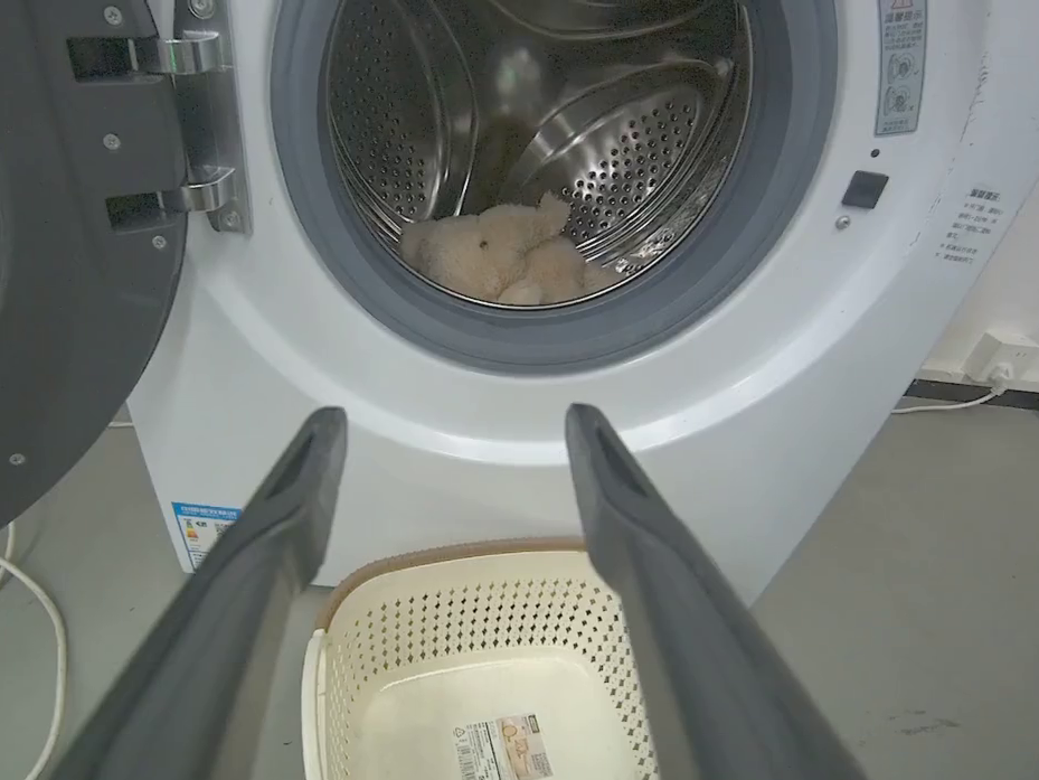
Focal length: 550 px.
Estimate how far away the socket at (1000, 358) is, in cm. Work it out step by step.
Real span ≈ 10.1 cm
Edges: (985, 382), (1016, 335)
Span in the image = √((1016 − 985)² + (382 − 335)²) = 56 px
Distance = focal length × real span / span in the image = 550 × 10.1 / 56 = 99.2 cm
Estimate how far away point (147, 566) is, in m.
0.620
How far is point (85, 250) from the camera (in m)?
0.294
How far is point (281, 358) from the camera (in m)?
0.429
